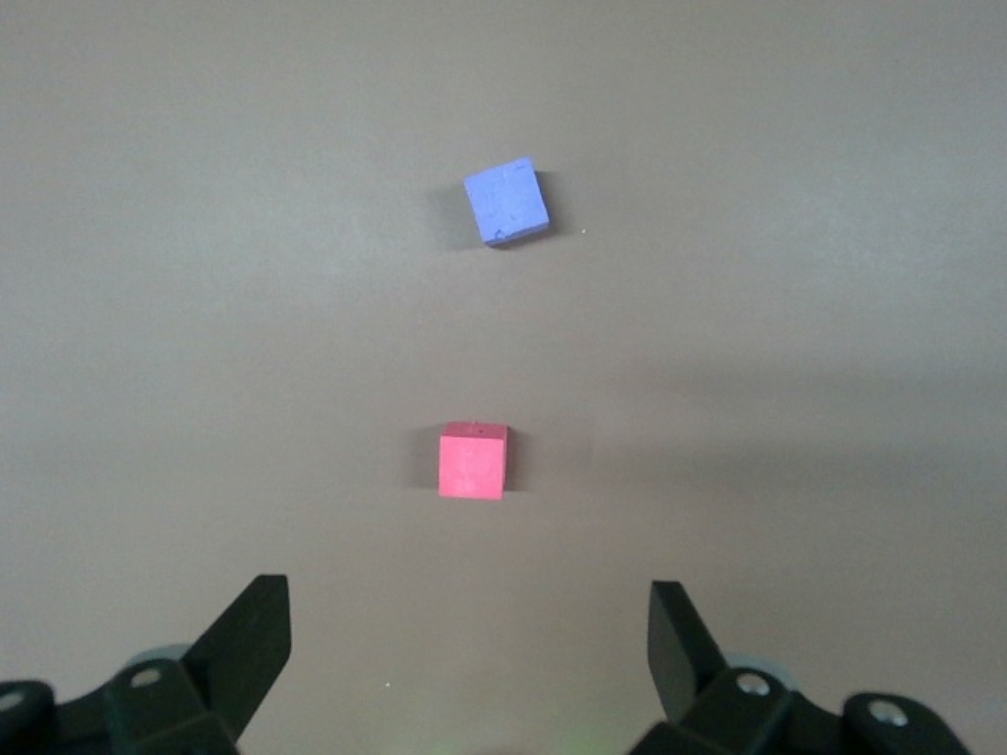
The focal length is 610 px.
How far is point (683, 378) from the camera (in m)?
0.608
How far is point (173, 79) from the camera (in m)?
0.584
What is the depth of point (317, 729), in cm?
68.9
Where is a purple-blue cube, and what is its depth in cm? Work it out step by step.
Pixel: (505, 195)
Edges: (496, 167), (518, 238)
Size in the image = √((518 - 496)² + (238 - 167)²) = 74 px
True size ≈ 6.3 cm
Distance = focal length · true size / size in the image = 610 · 6.3 / 74 = 51.9 cm
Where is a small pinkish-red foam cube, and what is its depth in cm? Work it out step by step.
Pixel: (474, 447)
Edges: (439, 457), (505, 462)
Size in the image = √((505 - 439)² + (462 - 457)²) = 66 px
True size ≈ 6.2 cm
Distance = focal length · true size / size in the image = 610 · 6.2 / 66 = 57.3 cm
